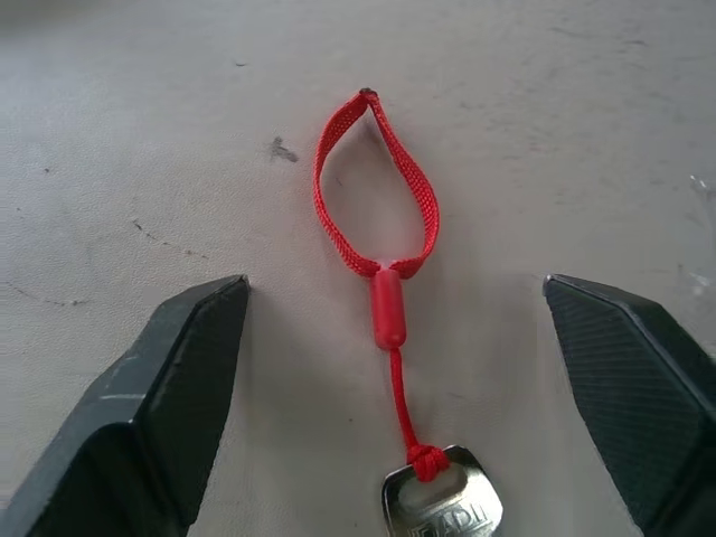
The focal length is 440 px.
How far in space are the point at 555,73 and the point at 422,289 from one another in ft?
0.259

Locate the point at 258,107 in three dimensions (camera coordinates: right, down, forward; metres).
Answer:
(-0.025, -0.041, 0.112)

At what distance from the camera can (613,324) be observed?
77mm

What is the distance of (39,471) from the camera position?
5.4 cm

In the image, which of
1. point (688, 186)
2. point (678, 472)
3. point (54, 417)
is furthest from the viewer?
point (688, 186)

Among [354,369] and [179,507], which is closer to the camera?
[179,507]

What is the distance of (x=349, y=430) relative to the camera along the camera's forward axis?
0.098m

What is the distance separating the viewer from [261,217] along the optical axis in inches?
4.10

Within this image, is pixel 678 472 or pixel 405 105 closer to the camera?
pixel 678 472

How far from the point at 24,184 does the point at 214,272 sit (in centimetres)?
5.0

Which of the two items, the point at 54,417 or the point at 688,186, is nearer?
the point at 54,417

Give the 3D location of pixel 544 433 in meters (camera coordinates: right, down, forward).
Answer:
(0.043, 0.038, 0.101)

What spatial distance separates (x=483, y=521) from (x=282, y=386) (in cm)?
5.2

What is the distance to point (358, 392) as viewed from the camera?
100mm

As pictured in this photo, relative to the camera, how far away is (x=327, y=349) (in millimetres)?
102

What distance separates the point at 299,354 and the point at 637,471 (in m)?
0.067

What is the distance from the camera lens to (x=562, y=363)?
107mm

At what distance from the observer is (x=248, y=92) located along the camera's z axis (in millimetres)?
114

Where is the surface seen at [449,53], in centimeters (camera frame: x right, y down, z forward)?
(2.6, -6.3, 12.7)

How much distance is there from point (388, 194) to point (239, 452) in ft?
0.221

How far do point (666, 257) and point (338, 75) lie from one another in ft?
0.327

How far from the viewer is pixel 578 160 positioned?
0.401 feet

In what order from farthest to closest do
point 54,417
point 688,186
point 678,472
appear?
point 688,186 → point 54,417 → point 678,472
